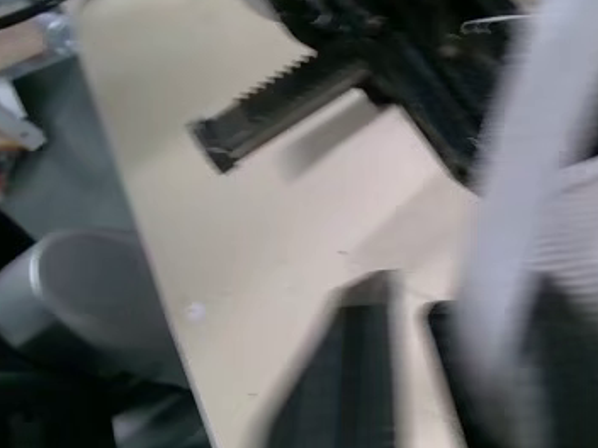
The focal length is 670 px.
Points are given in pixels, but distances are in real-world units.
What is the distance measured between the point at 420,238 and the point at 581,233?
0.092 m

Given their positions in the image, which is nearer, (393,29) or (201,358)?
(393,29)

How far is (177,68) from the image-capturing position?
26.5 cm

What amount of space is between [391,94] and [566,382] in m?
0.100

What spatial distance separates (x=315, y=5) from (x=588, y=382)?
4.63 inches

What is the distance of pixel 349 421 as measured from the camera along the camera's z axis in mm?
70

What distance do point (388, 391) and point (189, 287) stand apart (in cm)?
15.4

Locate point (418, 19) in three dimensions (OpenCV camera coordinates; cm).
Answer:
(2.6, -4.5, 14.4)

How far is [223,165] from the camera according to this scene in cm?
17.7

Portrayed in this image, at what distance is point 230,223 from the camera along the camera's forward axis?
0.725ft

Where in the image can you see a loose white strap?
(532,165)

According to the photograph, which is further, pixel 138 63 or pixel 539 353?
pixel 138 63

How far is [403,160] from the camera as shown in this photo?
0.646 feet

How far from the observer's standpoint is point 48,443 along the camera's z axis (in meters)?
0.331

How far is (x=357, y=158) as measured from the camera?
0.675 ft

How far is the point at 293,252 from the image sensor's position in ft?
0.669

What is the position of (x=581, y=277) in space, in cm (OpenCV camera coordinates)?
(4.0, 0.8, 9.0)
